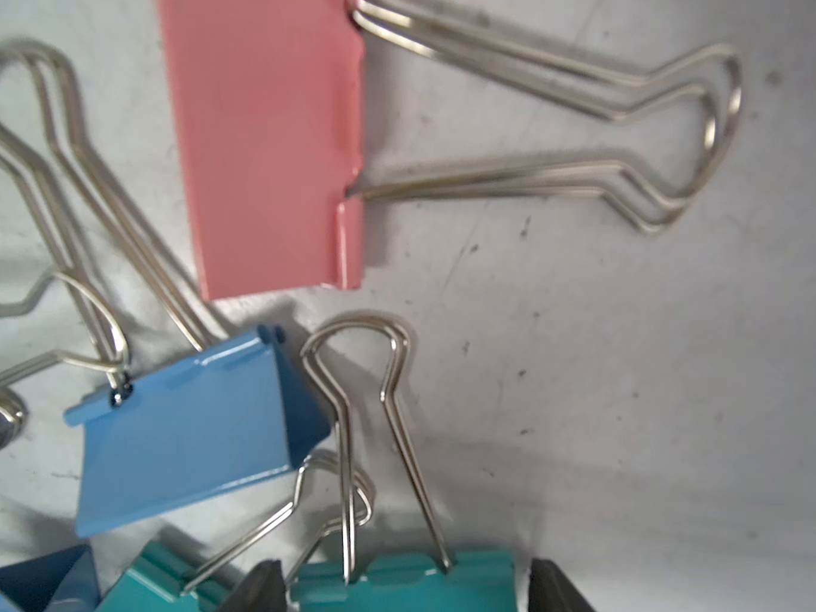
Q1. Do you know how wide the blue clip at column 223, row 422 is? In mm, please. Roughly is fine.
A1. Around 26 millimetres

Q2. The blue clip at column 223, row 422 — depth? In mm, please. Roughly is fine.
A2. Around 75 millimetres

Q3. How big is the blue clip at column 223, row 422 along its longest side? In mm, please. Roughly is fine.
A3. Around 50 millimetres

